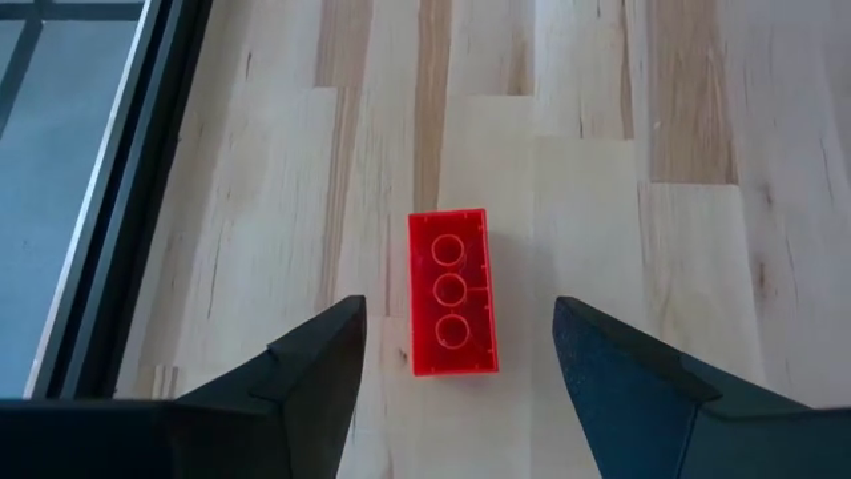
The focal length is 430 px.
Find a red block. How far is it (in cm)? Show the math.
Pixel: (452, 292)
Opposite edges: (447, 212), (455, 373)
Size in pixels = √((455 - 447)² + (373 - 212)²) = 161 px
Real size ≈ 6.3 cm
Distance from the camera = focal length × real size / size in pixels = 430 × 6.3 / 161 = 16.8 cm
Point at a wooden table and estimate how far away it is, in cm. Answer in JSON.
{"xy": [692, 160], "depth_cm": 19.7}
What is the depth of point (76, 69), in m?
1.316
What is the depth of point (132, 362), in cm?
19.7
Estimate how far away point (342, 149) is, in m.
0.217
